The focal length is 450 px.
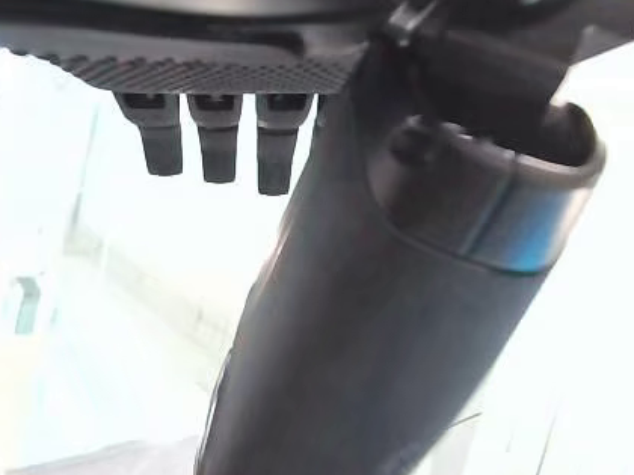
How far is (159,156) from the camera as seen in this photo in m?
0.134

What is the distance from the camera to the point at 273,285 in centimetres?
7.6

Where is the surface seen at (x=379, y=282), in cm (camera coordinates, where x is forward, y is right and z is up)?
(6.3, 0.8, -0.6)

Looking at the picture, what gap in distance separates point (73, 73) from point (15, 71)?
46.5 cm

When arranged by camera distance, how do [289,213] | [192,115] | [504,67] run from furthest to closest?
1. [192,115]
2. [289,213]
3. [504,67]

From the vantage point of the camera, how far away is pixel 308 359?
7.5 cm

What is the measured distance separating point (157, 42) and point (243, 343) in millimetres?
54

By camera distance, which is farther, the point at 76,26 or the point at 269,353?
the point at 269,353

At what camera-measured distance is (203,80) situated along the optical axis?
0.075 meters

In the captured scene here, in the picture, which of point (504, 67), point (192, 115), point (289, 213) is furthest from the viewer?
point (192, 115)

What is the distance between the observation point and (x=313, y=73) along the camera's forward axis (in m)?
0.071

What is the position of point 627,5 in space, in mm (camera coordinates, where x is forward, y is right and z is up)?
(55, 35, 26)

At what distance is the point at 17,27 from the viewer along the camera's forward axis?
5.4 centimetres

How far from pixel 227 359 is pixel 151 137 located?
6.9cm

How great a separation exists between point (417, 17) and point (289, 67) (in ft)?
0.078

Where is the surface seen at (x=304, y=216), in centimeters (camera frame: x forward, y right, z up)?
(6.8, -0.2, 0.3)

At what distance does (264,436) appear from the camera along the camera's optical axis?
87mm

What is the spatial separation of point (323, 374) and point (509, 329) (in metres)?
0.028

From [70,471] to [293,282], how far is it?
69.0cm

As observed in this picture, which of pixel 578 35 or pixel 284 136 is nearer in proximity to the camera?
pixel 578 35

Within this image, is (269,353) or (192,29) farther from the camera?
(269,353)

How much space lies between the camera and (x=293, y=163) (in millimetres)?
143

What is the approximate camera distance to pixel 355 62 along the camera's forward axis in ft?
0.212
